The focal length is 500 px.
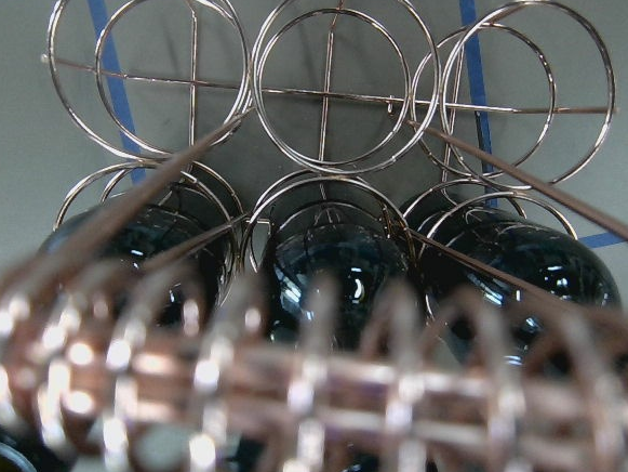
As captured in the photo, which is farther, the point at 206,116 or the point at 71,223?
the point at 206,116

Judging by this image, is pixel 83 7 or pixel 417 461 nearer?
pixel 417 461

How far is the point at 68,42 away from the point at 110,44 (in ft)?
0.086

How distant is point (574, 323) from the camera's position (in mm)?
125

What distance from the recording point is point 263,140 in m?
0.342

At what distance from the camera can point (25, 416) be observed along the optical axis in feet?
0.350

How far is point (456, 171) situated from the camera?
345mm

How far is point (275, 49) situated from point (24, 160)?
0.183m

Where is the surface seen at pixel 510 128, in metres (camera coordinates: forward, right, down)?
(0.351, 0.138, -0.076)

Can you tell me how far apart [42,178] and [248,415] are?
302 millimetres

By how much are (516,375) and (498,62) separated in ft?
0.874

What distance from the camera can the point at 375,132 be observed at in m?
0.346

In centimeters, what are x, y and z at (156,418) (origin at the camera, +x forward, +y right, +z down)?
(10.5, -3.3, 3.8)

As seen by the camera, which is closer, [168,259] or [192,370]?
[192,370]

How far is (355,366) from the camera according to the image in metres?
0.103

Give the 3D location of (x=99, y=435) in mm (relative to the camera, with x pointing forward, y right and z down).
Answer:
(109, -46, 43)

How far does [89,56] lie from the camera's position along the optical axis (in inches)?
12.84

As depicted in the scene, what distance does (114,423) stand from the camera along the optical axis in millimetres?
106

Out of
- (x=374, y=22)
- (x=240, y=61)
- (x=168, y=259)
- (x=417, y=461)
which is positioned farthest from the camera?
(x=240, y=61)

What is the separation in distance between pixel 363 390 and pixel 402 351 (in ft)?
0.050

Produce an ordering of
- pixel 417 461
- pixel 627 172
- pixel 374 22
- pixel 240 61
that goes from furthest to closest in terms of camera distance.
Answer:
pixel 627 172, pixel 240 61, pixel 374 22, pixel 417 461

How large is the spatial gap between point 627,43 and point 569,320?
0.997 ft

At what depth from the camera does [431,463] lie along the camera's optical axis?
130 millimetres
